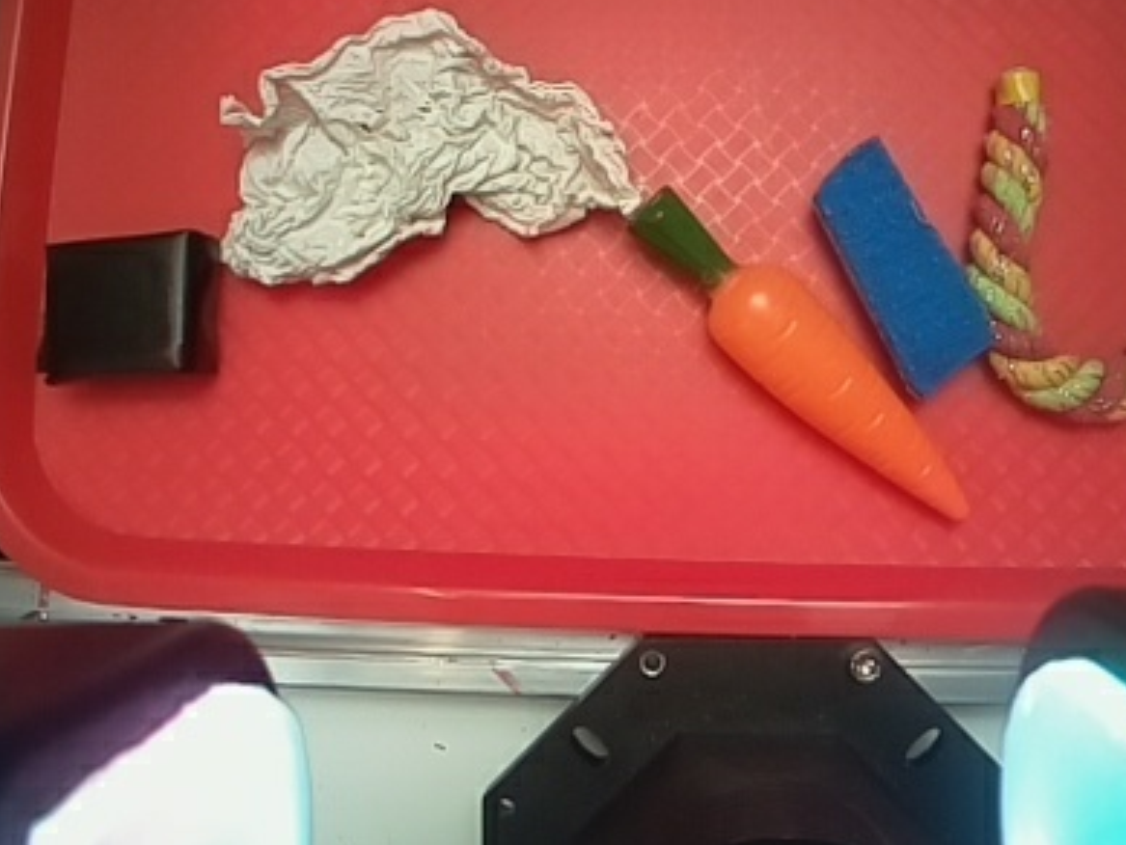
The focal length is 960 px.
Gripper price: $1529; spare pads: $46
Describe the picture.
Several items, including a crumpled white sheet, an orange carrot, a blue sponge, a black block and a twisted multicoloured piece, lie on a red tray in front of a robot gripper.

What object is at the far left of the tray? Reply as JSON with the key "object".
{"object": "black block"}

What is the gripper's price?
$1529

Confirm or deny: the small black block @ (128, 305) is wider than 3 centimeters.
yes

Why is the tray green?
The tray isn't green; it's red.

